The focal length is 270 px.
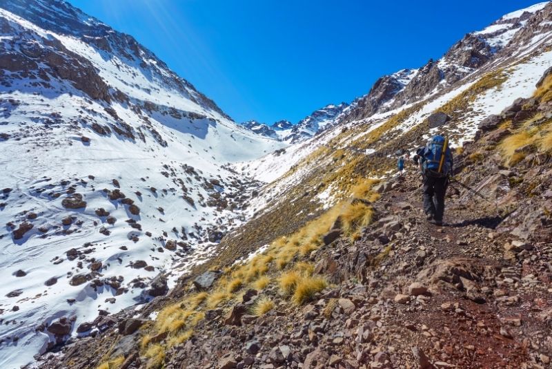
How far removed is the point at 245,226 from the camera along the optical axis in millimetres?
23250

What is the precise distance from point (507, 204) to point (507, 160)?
2507mm

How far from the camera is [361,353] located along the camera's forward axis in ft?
11.8

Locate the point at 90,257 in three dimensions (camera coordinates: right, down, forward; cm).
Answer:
(-1343, 526, 1920)

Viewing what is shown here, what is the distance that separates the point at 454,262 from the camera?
4.62 meters

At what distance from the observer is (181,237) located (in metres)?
25.7

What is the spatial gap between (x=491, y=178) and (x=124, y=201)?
28.7m

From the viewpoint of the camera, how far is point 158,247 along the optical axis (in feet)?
73.4

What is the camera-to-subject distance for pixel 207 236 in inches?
1049

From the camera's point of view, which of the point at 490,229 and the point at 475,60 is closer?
the point at 490,229

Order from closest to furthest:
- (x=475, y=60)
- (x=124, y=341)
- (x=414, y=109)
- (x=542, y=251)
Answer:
(x=542, y=251), (x=124, y=341), (x=414, y=109), (x=475, y=60)

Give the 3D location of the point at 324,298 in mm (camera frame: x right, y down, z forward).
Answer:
(1005, 2345, 5492)

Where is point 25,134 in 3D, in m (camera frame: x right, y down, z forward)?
(-29.65, -5.93, 31.52)

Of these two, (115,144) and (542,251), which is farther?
(115,144)

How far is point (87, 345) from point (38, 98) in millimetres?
43614

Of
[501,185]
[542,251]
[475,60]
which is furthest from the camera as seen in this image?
[475,60]

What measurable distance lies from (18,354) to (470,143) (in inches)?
900

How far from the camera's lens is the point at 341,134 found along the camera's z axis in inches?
1886

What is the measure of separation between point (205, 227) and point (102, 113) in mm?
32028

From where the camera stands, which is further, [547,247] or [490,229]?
[490,229]

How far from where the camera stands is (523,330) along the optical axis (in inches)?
127

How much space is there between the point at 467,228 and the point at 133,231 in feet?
79.0

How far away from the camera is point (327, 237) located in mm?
8242
